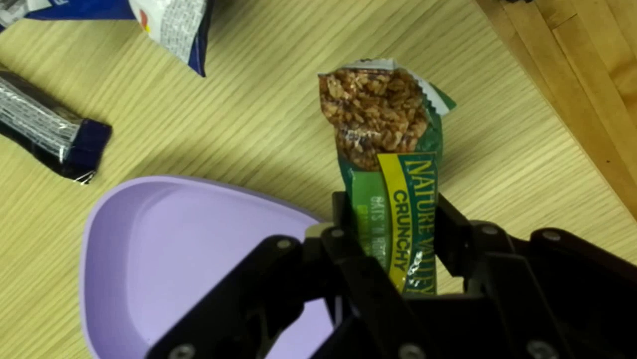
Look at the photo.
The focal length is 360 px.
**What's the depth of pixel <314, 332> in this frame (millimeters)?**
260

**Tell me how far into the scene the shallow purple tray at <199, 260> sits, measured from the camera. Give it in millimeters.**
258

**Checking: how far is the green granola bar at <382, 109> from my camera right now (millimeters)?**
143

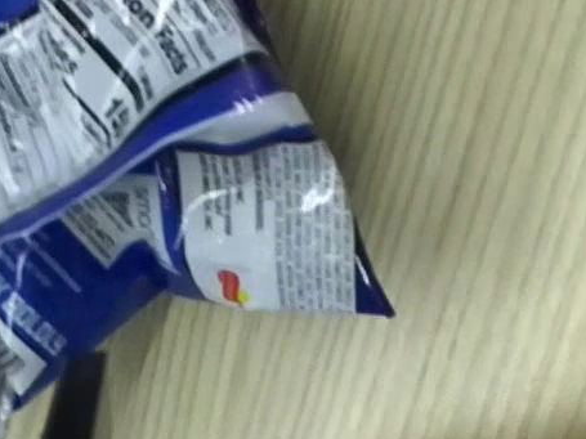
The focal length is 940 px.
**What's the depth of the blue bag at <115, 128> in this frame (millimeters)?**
209

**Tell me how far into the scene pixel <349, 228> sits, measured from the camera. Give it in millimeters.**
210

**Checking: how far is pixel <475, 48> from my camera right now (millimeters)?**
255

